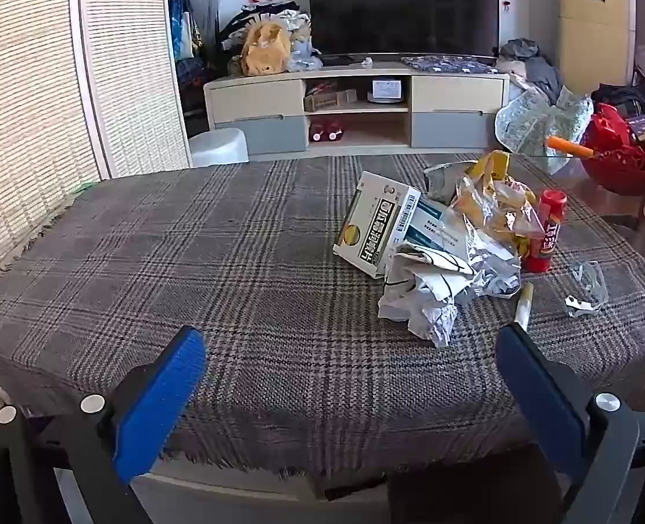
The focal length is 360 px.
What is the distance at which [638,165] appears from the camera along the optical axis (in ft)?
1.326

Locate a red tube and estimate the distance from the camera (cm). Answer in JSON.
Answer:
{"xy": [551, 229], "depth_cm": 31.5}

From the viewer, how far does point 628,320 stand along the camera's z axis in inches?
10.41

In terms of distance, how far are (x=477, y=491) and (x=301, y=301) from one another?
0.939ft

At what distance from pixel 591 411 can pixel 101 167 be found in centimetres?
107.6

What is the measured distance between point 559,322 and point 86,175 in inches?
41.39

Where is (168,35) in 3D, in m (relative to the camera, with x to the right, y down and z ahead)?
(-0.588, -0.805, 1.032)

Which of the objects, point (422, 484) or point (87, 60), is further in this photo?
point (87, 60)

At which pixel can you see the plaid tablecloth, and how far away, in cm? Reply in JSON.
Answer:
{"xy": [190, 260], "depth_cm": 43.0}

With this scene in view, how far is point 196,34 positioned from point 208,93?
574mm

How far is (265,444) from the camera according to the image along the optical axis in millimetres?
291

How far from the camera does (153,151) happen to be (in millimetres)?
1079

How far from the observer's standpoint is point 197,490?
0.511 meters

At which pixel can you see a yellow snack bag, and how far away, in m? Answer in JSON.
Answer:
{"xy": [498, 196], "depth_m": 0.338}

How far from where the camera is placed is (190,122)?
6.129 feet

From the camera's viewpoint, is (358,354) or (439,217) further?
(439,217)

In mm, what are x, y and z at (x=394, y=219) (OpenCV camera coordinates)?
(72, -42, 351)

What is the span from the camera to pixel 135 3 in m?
0.802

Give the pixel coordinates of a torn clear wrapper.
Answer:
(588, 289)

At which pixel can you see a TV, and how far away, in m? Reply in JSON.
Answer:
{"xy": [405, 4], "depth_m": 1.549}

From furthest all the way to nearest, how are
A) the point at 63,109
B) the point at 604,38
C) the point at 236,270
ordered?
the point at 604,38 → the point at 63,109 → the point at 236,270

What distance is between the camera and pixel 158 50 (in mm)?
1000

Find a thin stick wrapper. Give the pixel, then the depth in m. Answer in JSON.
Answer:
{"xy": [524, 304], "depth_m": 0.302}
